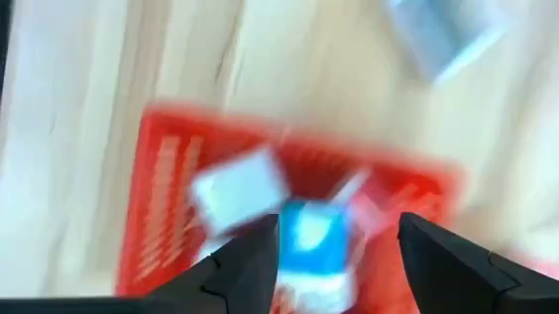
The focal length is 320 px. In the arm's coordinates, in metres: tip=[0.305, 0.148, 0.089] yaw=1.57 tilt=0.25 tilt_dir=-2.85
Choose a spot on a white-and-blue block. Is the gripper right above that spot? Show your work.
White-and-blue block: at (315, 242)
Spot straight below the gripper: (344, 194)
Error right in the picture ≈ -0.014 m
Error up in the picture ≈ -0.019 m
Picture right, in the arm's axes = (cos(yaw), sin(yaw)) = (cos(1.57), sin(1.57)) = (0.001, 1.000)
Picture up, in the arm's axes = (-sin(yaw), cos(yaw)) = (-1.000, 0.001)
Move = error right × picture right + error up × picture up = -0.014 × (0.001, 1.000) + (-0.019) × (-1.000, 0.001) = (0.019, -0.014) m
Target = tip + move = (0.305, 0.148) + (0.019, -0.014) = (0.324, 0.134) m
Distance to move = √(0.019² + (-0.014)²) = 0.024 m
Lined up (within 0.02 m)? 0.024 ≥ 0.02, so no
